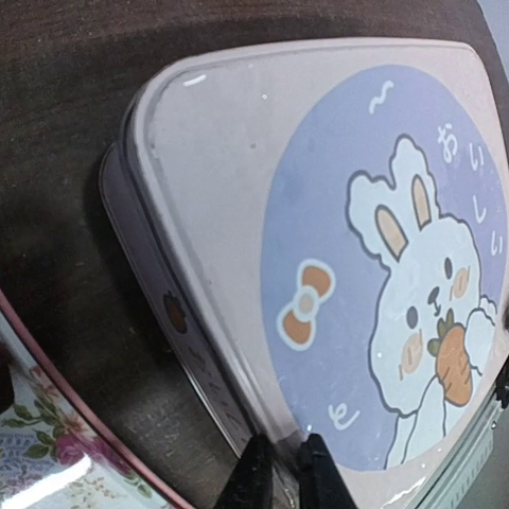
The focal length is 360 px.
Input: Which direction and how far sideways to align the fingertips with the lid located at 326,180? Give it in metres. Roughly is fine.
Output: Roughly 0.01 m right.
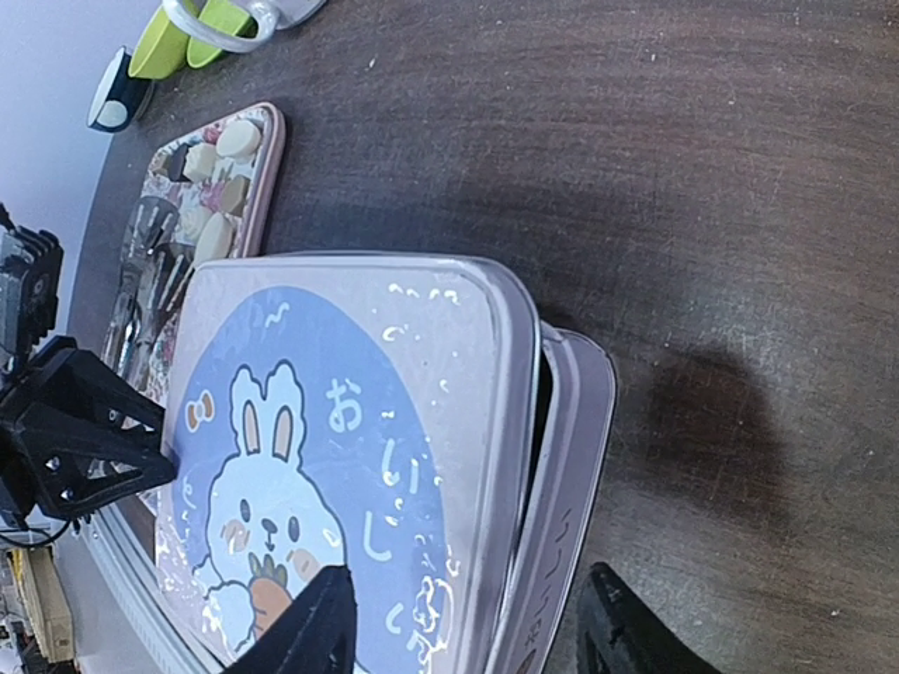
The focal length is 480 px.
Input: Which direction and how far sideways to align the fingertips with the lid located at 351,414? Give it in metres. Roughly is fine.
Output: Roughly 0.03 m left.
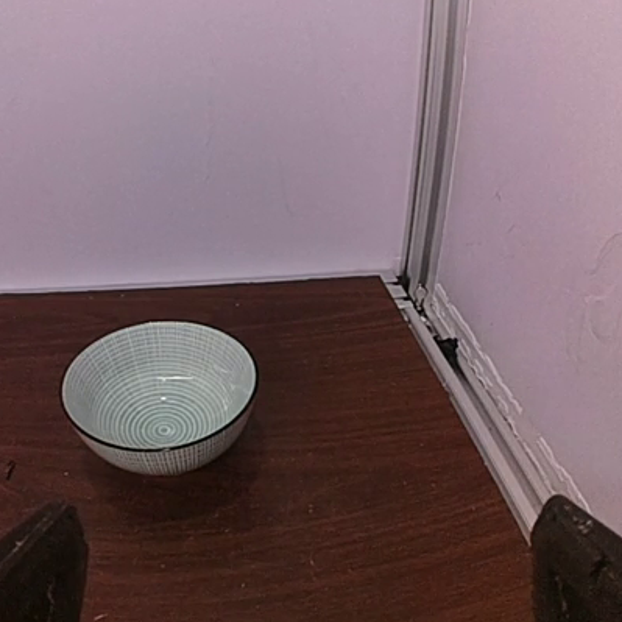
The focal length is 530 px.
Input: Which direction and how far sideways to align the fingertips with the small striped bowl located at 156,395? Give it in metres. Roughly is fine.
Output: Roughly 0.09 m left.
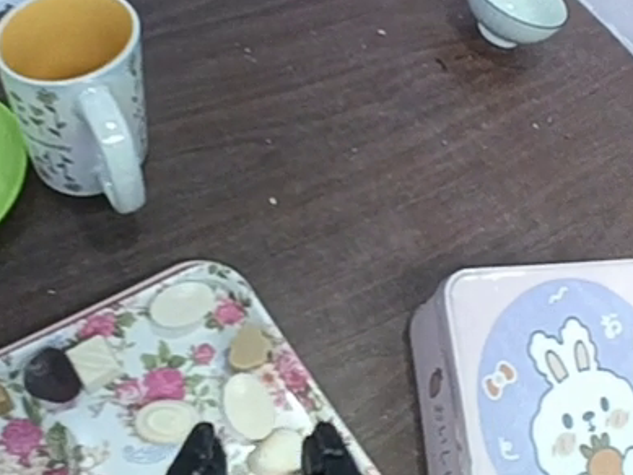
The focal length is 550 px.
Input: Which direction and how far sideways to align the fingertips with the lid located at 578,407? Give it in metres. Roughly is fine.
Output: Roughly 0.19 m right.
